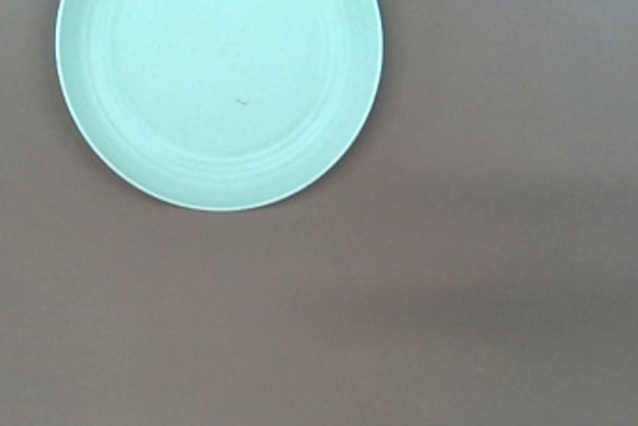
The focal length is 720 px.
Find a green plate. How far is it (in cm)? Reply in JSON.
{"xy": [220, 36], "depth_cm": 51.3}
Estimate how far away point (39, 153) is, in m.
0.54
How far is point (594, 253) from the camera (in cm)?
55.9
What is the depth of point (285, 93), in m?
0.52
